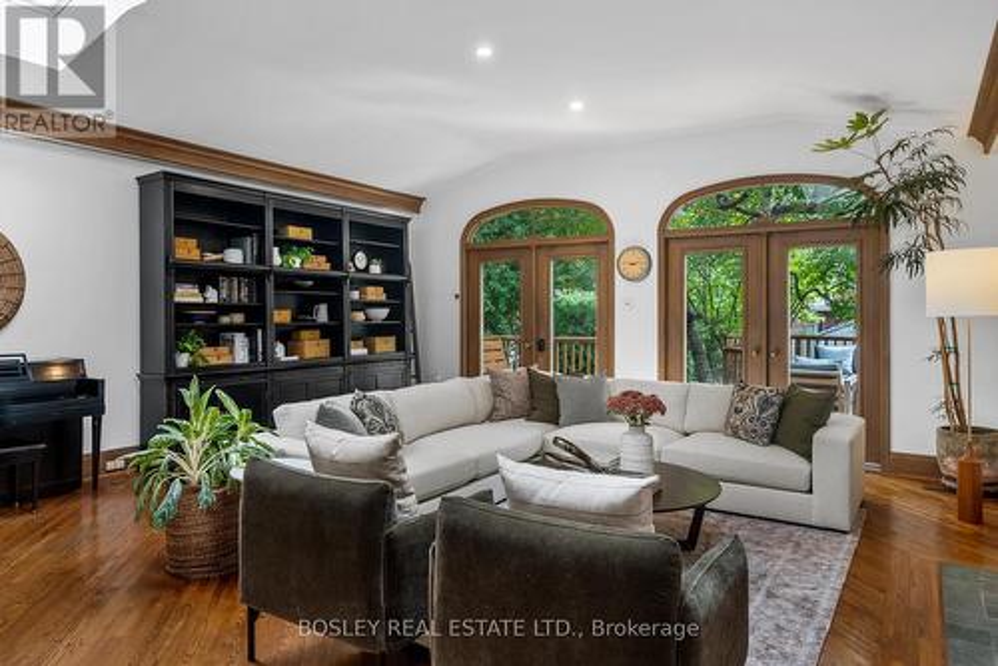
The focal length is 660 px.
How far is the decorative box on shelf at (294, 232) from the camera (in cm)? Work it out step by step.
Edges: (279, 230), (313, 234)
Actual size ≈ 32.6 cm
Apparent size = √((313 - 279)² + (234 - 230)²) = 34 px
Distance from the camera = focal length × actual size / apparent size = 660 × 32.6 / 34 = 632.8 cm
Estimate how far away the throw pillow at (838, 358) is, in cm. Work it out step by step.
Edges: (816, 357), (854, 357)
Actual size ≈ 33.3 cm
Apparent size = 854 - 816 = 38 px
Distance from the camera = focal length × actual size / apparent size = 660 × 33.3 / 38 = 578.4 cm
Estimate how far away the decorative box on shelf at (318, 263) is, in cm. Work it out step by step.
Edges: (302, 262), (331, 263)
Actual size ≈ 27.4 cm
Apparent size = √((331 - 302)² + (263 - 262)²) = 29 px
Distance from the camera = focal length × actual size / apparent size = 660 × 27.4 / 29 = 623.6 cm
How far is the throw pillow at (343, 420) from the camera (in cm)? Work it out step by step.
Edges: (314, 419), (367, 433)
Actual size ≈ 29.1 cm
Apparent size = √((367 - 314)² + (433 - 419)²) = 55 px
Distance from the camera = focal length × actual size / apparent size = 660 × 29.1 / 55 = 349.2 cm
